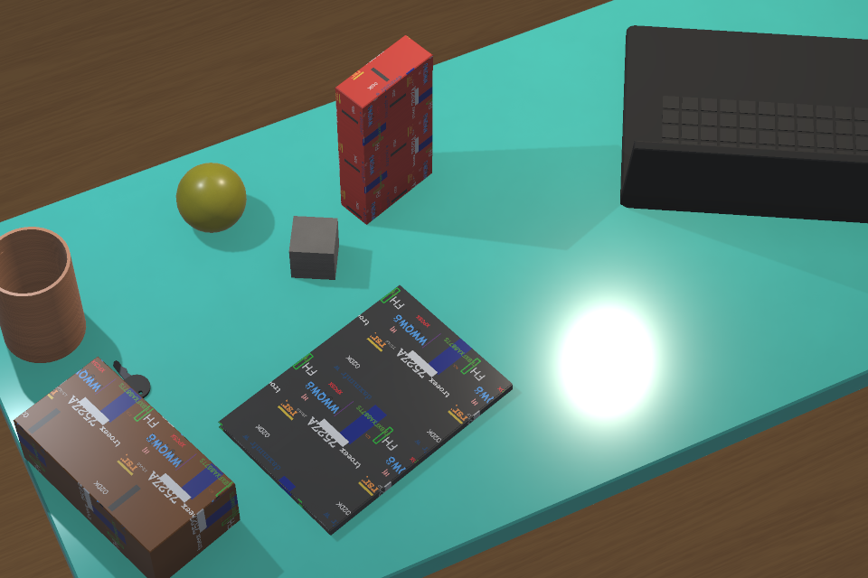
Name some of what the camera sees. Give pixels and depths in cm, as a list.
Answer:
- box [127, 470]: 180.9 cm

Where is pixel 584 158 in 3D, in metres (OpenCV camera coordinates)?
(0.148, -0.129, 2.092)

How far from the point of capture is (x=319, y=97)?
3.210 m

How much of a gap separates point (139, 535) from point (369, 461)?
0.222m

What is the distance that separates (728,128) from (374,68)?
387 mm

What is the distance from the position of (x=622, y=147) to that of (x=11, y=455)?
1.126 meters

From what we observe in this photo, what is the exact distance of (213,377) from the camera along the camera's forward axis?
1.941m

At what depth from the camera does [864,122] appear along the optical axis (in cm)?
210.4

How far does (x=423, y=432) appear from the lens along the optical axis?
74.69 inches

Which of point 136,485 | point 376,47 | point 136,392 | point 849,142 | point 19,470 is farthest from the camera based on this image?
point 376,47

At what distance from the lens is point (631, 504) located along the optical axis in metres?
2.804

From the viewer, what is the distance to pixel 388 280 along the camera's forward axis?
200.5 cm

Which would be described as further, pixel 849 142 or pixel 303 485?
pixel 849 142

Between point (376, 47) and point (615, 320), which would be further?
point (376, 47)

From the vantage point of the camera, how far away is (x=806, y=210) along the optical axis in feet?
6.625

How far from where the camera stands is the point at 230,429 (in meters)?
1.898

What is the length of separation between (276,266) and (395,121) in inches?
7.23

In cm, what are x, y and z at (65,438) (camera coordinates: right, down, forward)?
(-31.7, 12.9, 182.8)
